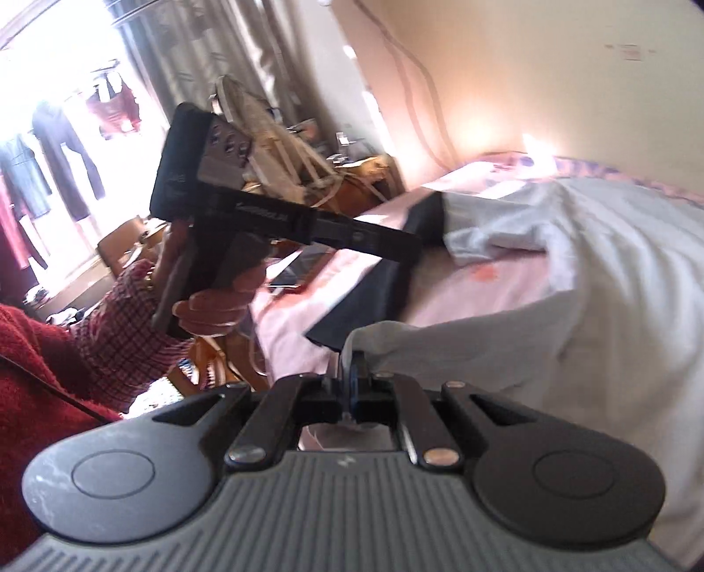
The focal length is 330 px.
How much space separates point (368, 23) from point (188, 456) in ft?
2.72

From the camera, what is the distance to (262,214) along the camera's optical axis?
20.0cm

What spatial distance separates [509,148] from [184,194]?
50.8 cm

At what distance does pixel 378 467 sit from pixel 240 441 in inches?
1.14

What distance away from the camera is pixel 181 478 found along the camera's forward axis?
47 mm

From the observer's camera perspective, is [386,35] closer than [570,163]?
No

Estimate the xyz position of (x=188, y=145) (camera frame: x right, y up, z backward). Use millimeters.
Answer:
(-111, 98, -186)

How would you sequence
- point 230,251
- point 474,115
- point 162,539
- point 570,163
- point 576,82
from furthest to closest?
1. point 474,115
2. point 570,163
3. point 576,82
4. point 230,251
5. point 162,539

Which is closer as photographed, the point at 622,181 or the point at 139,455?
the point at 139,455

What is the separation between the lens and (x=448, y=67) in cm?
48.9

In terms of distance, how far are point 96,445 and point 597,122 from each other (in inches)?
19.96

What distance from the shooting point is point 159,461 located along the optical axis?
0.05m

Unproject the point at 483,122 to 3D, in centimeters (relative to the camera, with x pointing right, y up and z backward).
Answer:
(23.1, 30.1, -50.2)

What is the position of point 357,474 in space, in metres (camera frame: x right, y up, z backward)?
(0.001, -0.033, -0.053)

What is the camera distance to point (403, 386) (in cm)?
9.3

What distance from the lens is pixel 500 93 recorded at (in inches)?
16.78

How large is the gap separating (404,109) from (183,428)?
0.80 metres

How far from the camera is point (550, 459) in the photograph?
0.168ft

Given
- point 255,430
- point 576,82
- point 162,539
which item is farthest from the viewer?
point 576,82

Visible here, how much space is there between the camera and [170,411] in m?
0.07

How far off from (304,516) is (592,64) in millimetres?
477

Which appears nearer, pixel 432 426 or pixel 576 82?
pixel 432 426

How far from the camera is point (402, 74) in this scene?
2.012ft
